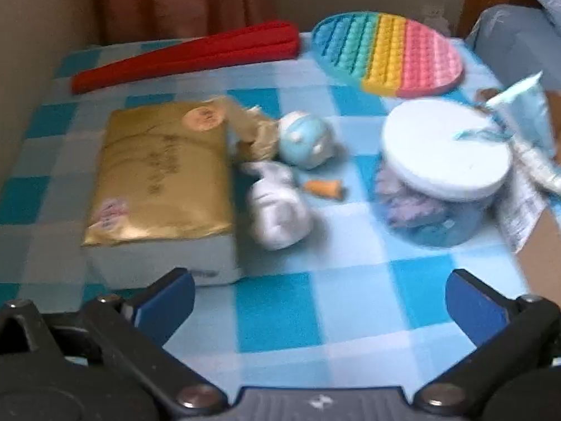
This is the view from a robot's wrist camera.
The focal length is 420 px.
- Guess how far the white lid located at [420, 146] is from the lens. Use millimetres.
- Close to 287 millimetres.
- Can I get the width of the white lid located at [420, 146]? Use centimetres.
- About 9.7 centimetres across.
